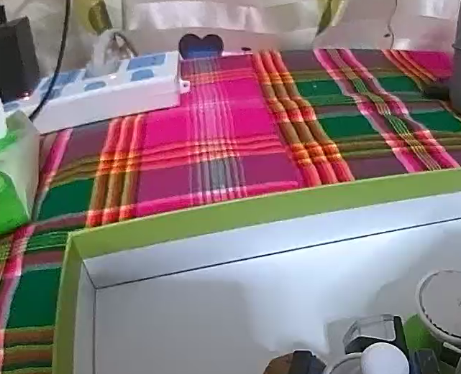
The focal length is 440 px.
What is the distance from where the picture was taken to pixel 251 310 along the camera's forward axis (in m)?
0.183

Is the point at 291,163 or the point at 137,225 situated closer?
the point at 137,225

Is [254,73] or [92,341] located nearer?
[92,341]

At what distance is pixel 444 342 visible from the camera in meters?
0.125

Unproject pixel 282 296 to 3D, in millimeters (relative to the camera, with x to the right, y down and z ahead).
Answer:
(22, 47, 187)

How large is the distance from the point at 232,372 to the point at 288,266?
0.195 feet

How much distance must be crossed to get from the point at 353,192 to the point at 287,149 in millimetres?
104

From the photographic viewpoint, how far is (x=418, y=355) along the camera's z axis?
0.100 metres

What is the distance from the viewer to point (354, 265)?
195mm

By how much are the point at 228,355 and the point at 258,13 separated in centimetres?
36.0

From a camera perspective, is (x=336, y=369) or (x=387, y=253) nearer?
(x=336, y=369)

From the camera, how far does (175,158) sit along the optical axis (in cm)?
29.2

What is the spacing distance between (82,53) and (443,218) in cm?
37.6

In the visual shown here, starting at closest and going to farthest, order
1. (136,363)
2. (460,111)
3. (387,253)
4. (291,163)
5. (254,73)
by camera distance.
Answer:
1. (136,363)
2. (387,253)
3. (291,163)
4. (460,111)
5. (254,73)

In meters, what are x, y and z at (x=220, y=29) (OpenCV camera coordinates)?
(-0.018, -0.162, 0.439)

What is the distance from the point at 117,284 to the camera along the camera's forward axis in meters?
0.201

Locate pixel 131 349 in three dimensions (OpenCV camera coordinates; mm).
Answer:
(-44, 65, 173)

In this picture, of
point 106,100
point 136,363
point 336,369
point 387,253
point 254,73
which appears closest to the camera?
point 336,369

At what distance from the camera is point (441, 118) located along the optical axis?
0.319 m

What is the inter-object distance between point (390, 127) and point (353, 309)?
177mm

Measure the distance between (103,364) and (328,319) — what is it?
9.7cm

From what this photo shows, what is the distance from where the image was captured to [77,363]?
153mm

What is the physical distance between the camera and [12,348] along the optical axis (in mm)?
180
